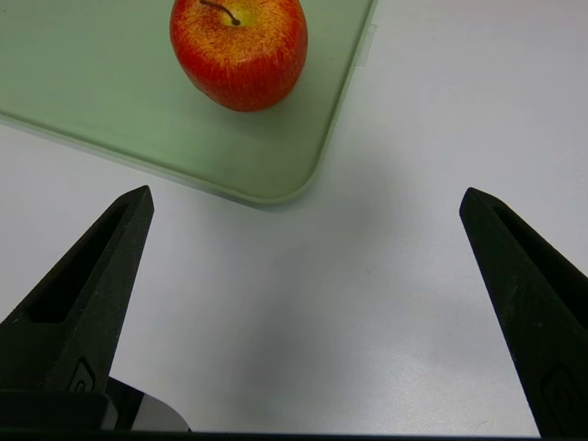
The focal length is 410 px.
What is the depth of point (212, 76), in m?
0.219
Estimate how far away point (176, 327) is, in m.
0.269
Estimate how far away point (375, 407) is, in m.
0.240
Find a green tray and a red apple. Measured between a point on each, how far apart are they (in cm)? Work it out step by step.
Green tray: pixel (55, 85), depth ≈ 31.0 cm
Red apple: pixel (240, 48), depth ≈ 21.0 cm
Offset across the image ≈ 15.1 cm
Depth offset = 31.0 - 21.0 = 10.0 cm
Total distance = √(offset across the image² + depth offset²) = √(15.1² + 10.0²) = 18.1 cm
